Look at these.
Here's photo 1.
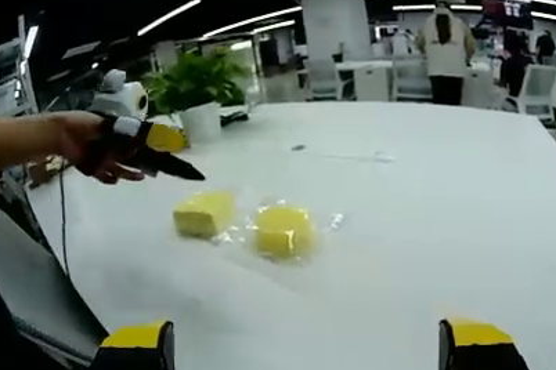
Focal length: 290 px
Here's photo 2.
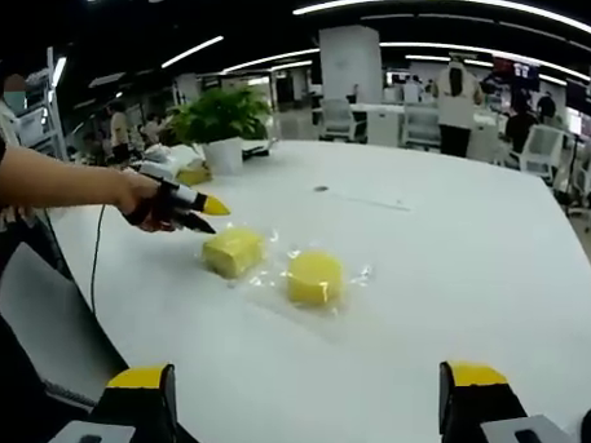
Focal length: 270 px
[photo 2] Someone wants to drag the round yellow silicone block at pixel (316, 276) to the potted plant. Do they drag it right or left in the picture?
left

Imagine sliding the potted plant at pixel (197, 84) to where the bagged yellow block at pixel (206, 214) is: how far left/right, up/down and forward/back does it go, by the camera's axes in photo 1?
20.7 cm to the right, 39.8 cm down and 44.1 cm back

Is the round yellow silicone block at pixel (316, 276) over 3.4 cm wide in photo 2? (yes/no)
yes

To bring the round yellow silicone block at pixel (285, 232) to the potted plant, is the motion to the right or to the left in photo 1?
left

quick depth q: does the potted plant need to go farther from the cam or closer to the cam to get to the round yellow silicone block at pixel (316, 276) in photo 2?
closer

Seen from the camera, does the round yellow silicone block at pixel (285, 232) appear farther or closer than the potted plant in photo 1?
closer

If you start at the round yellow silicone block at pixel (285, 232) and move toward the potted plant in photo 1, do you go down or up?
up

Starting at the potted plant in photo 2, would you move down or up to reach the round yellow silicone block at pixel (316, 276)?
down

